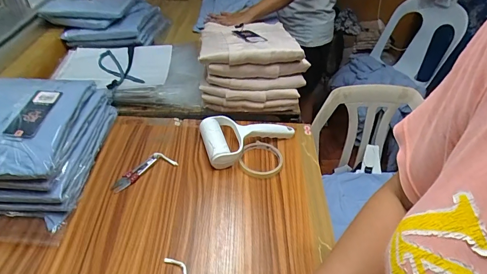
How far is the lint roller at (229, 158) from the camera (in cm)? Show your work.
Endpoints: (208, 157), (293, 128)
Physical span ≈ 18.4 cm
Apparent span = √((293 - 208)² + (157 - 128)²) = 90 px
Focal length ≈ 330 px
Depth = focal length × physical span / apparent span = 330 × 18.4 / 90 = 67.5 cm
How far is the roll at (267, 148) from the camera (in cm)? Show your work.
Endpoints: (238, 160), (283, 160)
Physical span ≈ 8.7 cm
Apparent span = 283 - 238 = 45 px
Depth = focal length × physical span / apparent span = 330 × 8.7 / 45 = 63.8 cm
